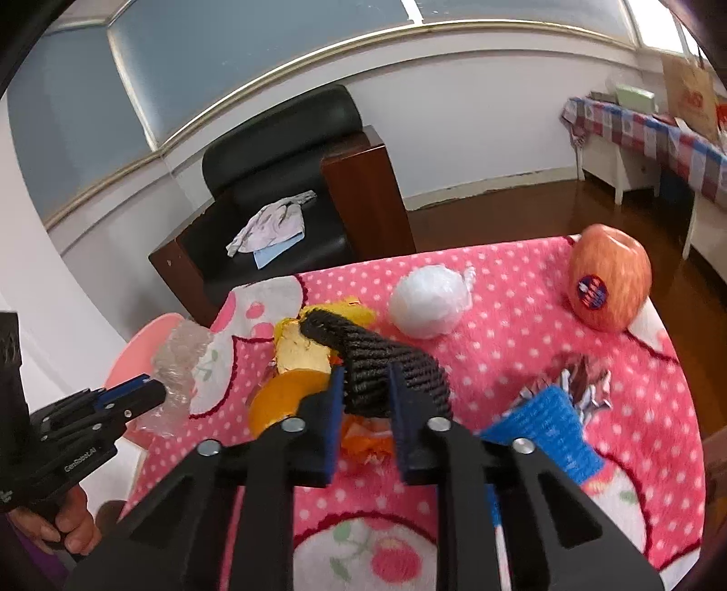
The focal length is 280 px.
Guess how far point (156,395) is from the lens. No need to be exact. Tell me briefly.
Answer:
Estimated at 15cm.
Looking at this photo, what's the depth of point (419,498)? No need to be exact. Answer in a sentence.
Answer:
It's about 14cm away.
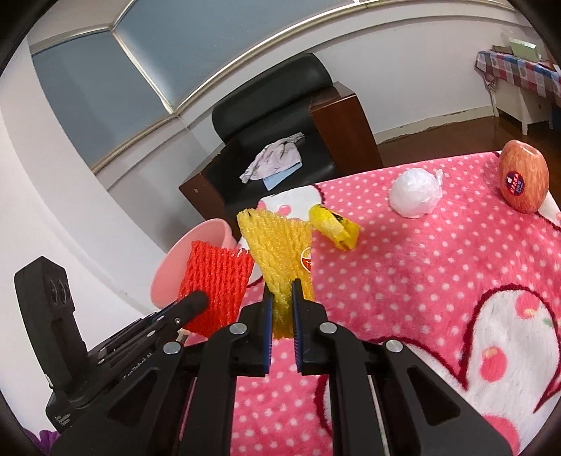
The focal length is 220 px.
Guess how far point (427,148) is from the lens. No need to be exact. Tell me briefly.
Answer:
Estimated at 106cm.
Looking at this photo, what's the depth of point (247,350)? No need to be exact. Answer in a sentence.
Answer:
It's about 7cm away.
